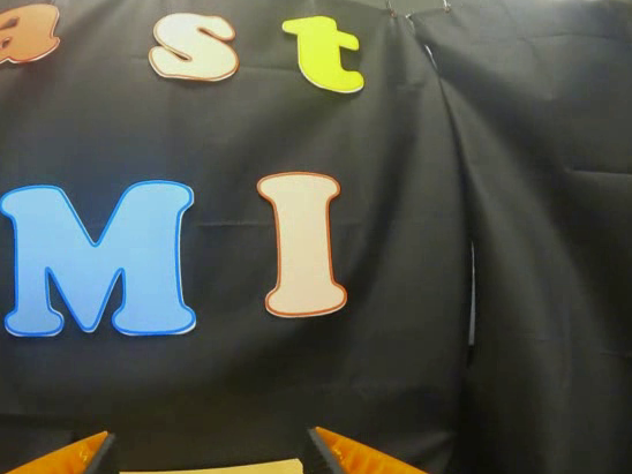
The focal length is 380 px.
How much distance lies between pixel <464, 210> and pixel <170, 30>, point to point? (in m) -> Roughly 0.743 m in a straight line.
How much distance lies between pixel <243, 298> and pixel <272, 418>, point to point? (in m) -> Roughly 0.268 m in a straight line.
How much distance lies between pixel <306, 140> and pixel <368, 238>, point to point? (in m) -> Roughly 0.237 m in a straight line.
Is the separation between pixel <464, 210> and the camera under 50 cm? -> Nope.
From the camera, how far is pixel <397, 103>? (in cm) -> 78.5 cm.
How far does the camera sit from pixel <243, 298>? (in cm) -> Roughly 60.3 cm.
